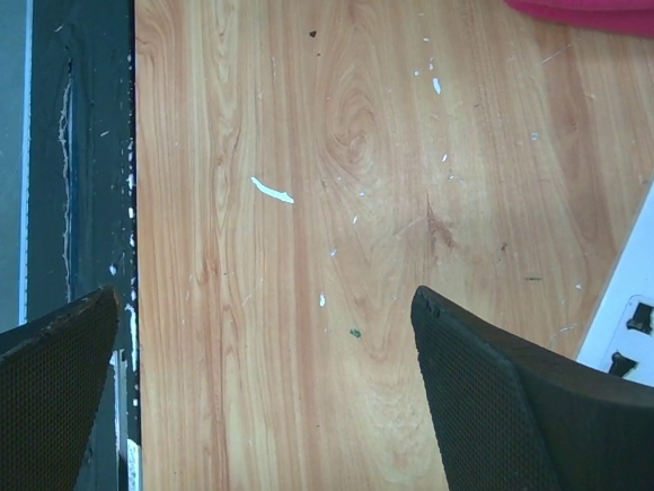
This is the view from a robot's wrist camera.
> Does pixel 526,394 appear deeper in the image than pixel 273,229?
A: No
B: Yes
A
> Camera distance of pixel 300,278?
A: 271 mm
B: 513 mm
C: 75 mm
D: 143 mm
A
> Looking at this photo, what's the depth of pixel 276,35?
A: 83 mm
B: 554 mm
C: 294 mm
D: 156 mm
C
